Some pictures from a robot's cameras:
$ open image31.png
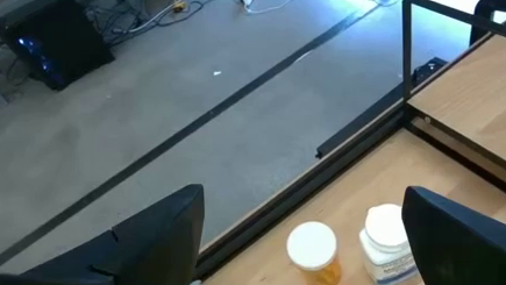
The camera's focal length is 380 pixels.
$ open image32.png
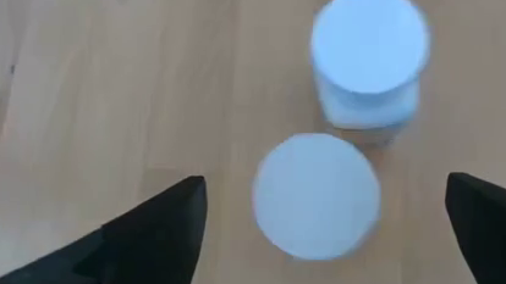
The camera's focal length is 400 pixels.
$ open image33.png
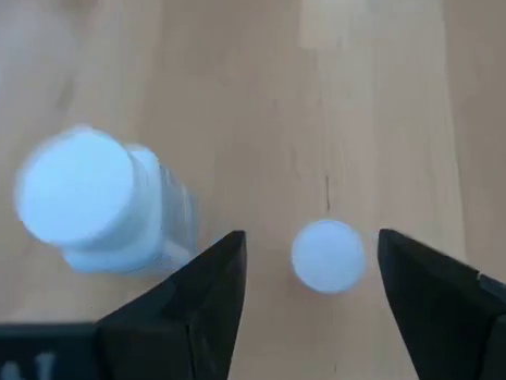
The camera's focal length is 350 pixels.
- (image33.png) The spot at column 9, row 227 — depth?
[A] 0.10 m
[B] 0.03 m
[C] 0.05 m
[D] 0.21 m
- [D] 0.21 m
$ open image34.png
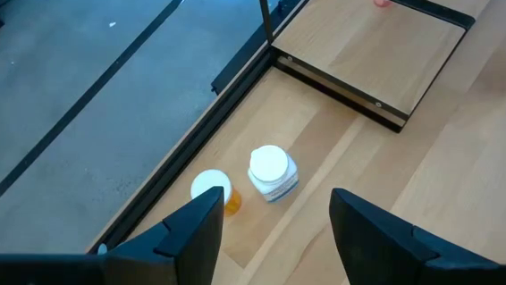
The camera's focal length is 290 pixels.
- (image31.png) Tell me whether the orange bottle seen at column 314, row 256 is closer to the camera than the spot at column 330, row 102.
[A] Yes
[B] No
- [A] Yes
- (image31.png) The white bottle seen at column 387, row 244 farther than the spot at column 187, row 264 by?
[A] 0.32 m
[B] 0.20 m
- [B] 0.20 m
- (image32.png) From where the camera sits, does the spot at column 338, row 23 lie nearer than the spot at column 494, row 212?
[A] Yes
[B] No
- [B] No
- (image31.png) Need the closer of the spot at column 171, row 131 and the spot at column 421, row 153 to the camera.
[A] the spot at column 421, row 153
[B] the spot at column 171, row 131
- [A] the spot at column 421, row 153
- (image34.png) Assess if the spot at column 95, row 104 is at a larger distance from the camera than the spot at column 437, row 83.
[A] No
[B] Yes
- [B] Yes
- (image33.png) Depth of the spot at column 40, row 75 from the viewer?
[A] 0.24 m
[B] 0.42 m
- [A] 0.24 m
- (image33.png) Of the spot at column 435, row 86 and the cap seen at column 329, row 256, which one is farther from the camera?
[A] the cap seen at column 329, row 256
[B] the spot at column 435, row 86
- [B] the spot at column 435, row 86
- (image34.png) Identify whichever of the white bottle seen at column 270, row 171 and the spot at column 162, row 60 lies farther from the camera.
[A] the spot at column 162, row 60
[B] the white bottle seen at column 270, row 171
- [A] the spot at column 162, row 60
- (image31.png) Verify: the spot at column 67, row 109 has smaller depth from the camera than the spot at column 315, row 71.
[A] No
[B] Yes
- [A] No
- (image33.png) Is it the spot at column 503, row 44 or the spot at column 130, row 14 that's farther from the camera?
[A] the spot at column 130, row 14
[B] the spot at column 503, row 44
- [A] the spot at column 130, row 14
